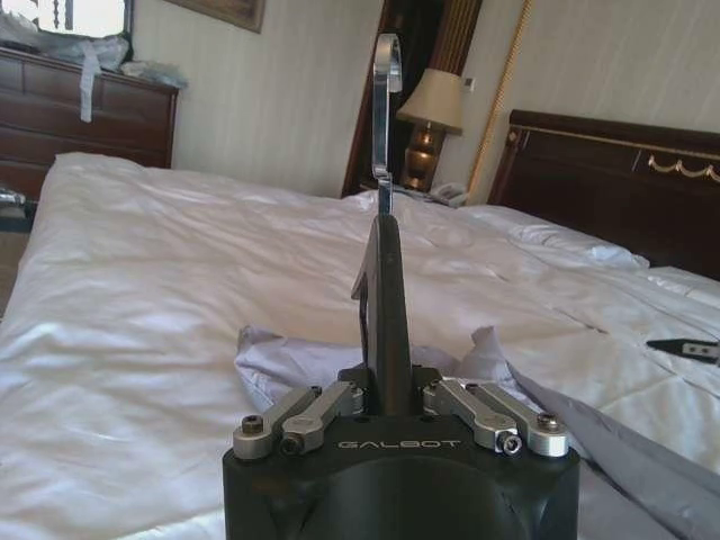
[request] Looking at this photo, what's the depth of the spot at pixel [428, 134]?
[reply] Roughly 2824 mm
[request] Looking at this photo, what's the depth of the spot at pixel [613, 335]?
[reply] Roughly 905 mm
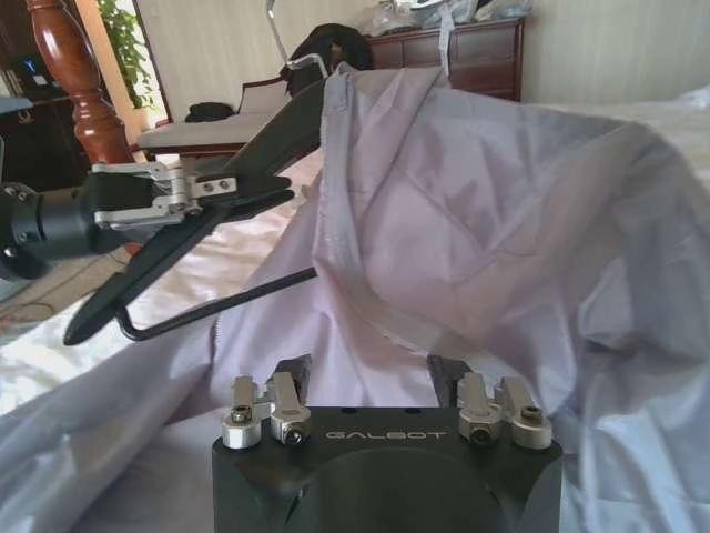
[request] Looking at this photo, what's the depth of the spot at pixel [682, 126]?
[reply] Roughly 1071 mm
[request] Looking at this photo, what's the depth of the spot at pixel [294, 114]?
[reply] Roughly 312 mm
